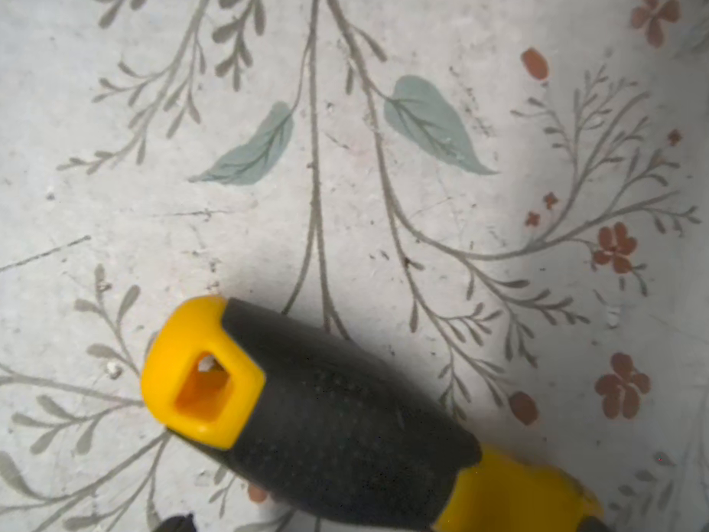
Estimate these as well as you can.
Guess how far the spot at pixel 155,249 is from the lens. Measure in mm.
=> 120 mm
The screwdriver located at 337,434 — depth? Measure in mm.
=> 99 mm
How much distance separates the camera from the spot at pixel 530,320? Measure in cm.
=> 13.3 cm
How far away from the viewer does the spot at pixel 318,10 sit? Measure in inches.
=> 4.7 in
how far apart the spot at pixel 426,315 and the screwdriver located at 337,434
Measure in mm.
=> 42 mm
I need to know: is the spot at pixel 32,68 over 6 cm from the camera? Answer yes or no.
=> yes
